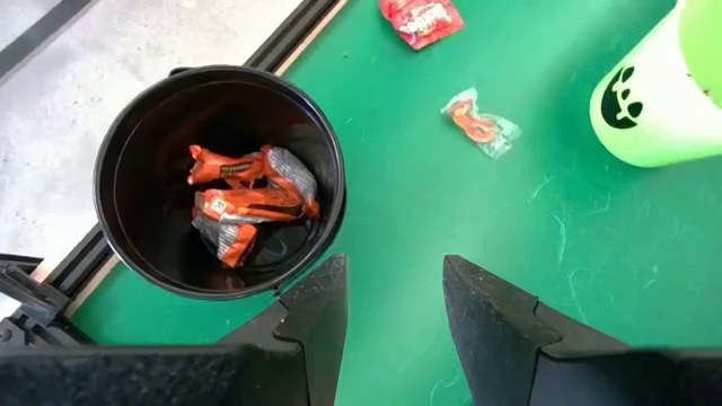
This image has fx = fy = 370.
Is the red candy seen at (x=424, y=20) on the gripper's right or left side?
Right

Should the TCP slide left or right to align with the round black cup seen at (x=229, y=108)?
Left

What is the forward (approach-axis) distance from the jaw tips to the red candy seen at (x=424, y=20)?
31.9 cm

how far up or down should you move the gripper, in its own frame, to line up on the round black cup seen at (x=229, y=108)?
3.1 cm up

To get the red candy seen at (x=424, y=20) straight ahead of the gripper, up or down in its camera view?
Up

